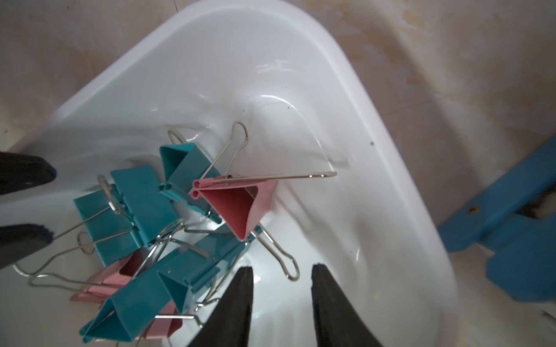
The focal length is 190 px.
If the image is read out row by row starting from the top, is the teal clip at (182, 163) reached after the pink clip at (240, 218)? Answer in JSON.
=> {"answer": "no"}
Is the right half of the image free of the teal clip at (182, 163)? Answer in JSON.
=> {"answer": "yes"}
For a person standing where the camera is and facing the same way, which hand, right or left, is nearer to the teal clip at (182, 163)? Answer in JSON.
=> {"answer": "left"}
